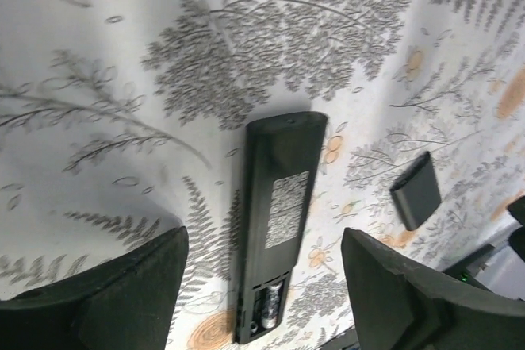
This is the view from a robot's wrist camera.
Q: How much farther forward along the gripper's axis is the black remote control at <281, 222> than the fingertips?
[A] 0.012 m
[B] 0.024 m
A: A
Q: How far left/right must the TCP travel to sit in line with the black remote control at <281, 222>?
A: Right 0.009 m.
